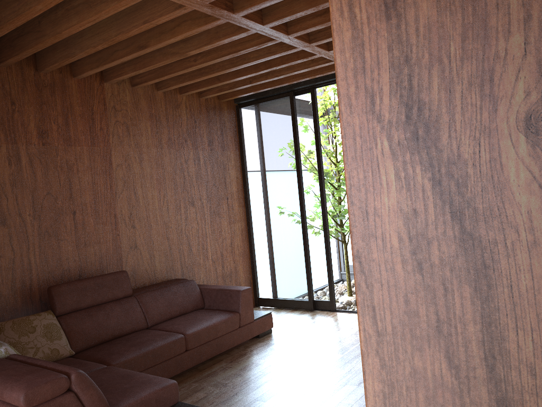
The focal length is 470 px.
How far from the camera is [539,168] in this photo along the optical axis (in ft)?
0.79

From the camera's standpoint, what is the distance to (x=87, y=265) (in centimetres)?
366

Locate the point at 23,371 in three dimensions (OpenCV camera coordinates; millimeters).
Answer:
(-1135, 734, 2089)

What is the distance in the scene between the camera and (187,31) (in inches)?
115

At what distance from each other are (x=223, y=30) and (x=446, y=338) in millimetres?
3140

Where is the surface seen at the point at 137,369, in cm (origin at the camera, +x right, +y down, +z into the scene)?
(-91, 105, 303)

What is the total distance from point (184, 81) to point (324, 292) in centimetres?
248

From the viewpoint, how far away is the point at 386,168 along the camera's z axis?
0.29m

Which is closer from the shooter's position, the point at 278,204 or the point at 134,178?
the point at 134,178

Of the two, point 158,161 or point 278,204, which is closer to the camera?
point 158,161

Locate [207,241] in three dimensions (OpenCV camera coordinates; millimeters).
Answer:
(-723, 361, 4748)

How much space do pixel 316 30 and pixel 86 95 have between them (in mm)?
1886

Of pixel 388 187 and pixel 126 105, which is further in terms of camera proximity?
pixel 126 105

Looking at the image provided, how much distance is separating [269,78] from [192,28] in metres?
1.47

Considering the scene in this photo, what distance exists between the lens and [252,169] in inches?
205

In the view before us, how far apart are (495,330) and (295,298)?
483cm

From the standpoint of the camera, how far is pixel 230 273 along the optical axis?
5001mm

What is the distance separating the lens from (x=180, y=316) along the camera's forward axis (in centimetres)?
386

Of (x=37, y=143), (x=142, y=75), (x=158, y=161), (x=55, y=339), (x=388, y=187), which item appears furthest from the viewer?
(x=158, y=161)

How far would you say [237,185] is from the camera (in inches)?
204

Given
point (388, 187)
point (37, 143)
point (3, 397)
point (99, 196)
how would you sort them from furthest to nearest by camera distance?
point (99, 196)
point (37, 143)
point (3, 397)
point (388, 187)

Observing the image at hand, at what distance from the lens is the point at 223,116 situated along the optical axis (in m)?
5.06

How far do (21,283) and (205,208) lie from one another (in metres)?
1.91
